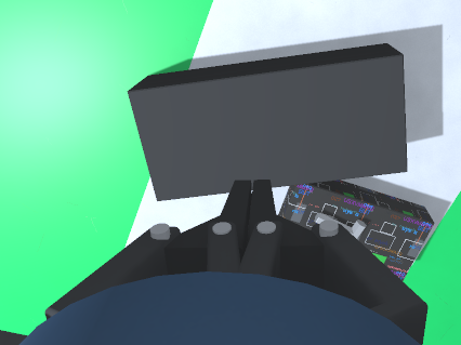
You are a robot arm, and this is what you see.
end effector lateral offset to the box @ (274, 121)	right 4mm
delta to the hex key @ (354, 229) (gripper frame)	right 66mm, then down 124mm, then forward 166mm
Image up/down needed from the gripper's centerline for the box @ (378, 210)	down
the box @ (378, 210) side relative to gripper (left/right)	right
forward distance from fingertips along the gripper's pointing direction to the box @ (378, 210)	173mm
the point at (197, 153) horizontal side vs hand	left
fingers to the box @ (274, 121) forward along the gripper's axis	155mm
